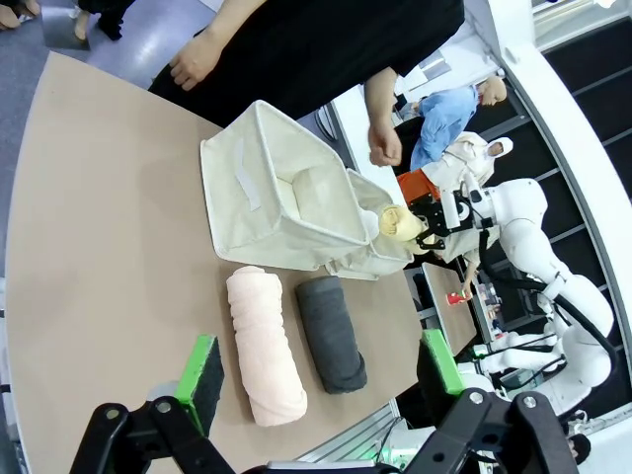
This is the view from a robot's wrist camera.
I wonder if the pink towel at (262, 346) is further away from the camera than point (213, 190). No.
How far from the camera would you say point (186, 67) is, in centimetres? 54.7
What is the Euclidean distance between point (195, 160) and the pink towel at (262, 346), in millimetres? 317
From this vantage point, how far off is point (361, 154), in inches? 57.8
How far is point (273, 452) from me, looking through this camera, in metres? 0.437
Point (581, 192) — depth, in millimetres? 3175
